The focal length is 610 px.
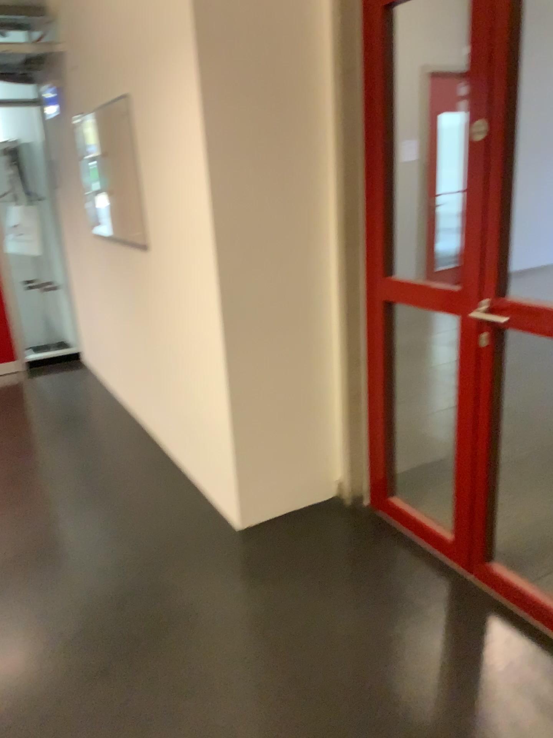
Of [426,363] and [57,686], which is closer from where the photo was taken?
[57,686]

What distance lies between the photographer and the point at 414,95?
104 inches

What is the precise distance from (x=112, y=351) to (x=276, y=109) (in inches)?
79.4

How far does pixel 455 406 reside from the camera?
83.3 inches

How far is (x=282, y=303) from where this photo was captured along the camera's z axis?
2.58 m

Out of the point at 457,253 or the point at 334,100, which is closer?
the point at 457,253

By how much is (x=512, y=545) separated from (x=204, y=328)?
61.2 inches

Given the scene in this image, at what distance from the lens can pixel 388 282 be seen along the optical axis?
2344mm

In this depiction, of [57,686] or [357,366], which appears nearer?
[57,686]

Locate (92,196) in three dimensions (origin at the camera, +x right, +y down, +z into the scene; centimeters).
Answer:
(-107, -96, 355)

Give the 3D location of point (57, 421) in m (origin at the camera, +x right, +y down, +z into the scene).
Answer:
(-1.50, 0.41, 4.20)

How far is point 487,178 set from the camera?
1.86m

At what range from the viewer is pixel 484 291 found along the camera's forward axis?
6.39 feet

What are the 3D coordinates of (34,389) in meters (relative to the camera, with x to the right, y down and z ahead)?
(-1.93, 0.23, 4.88)

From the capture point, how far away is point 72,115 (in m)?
3.65

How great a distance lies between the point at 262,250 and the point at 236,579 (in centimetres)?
133

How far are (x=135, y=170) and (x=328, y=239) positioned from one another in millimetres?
972

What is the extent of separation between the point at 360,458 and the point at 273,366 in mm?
580

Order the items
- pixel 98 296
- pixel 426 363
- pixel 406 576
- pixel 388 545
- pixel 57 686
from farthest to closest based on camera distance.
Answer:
1. pixel 98 296
2. pixel 426 363
3. pixel 388 545
4. pixel 406 576
5. pixel 57 686

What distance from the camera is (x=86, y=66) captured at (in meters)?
3.20

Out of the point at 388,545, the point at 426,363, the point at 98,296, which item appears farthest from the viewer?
the point at 98,296

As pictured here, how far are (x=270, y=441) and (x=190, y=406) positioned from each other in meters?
0.41

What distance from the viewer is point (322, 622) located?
218 centimetres
